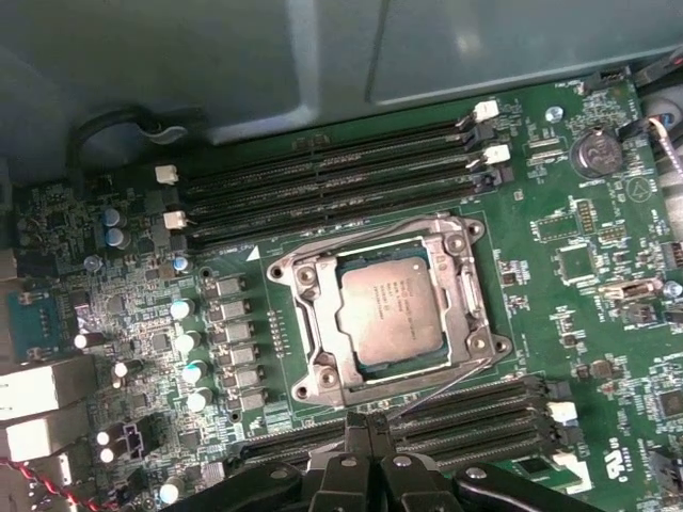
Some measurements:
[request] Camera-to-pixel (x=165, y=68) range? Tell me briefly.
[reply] Seen from the camera, pixel (x=165, y=68) lies at a depth of 0.138 m.
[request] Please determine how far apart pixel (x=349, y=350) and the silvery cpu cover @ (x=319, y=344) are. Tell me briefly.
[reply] The distance separating pixel (x=349, y=350) and the silvery cpu cover @ (x=319, y=344) is roughly 0.014 m.
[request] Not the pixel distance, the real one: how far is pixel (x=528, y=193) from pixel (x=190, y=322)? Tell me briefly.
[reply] As the crow flies, pixel (x=528, y=193) to pixel (x=190, y=322) is 0.170 m.
